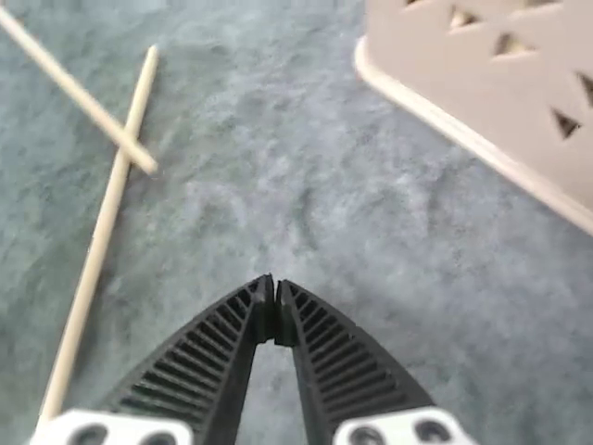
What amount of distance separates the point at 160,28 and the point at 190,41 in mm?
19

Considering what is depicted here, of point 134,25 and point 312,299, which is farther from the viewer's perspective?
point 134,25

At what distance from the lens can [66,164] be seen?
0.188 meters

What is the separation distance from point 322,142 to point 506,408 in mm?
113

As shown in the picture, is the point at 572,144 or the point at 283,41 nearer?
the point at 572,144

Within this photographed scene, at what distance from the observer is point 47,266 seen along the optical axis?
0.172m

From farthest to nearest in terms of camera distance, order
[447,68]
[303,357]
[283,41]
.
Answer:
[283,41], [447,68], [303,357]

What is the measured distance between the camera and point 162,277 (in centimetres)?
16.3

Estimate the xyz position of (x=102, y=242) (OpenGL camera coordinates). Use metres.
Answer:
(-0.077, -0.010, -0.170)

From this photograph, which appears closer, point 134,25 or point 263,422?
point 263,422

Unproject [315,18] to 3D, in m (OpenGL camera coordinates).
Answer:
(0.011, 0.093, -0.195)

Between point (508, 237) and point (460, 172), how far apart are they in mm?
29

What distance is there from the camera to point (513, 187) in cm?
15.3

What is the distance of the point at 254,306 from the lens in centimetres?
11.5

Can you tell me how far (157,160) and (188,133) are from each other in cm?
1.8

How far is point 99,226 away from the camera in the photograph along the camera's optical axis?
172mm

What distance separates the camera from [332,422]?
78 mm

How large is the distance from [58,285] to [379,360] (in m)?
0.136

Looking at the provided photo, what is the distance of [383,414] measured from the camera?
7.8 cm

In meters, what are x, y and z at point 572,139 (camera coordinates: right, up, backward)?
(0.082, 0.023, -0.124)

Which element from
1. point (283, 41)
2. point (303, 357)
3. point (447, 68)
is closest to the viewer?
point (303, 357)

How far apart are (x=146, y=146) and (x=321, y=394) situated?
0.456 ft

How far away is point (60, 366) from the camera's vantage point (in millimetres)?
154
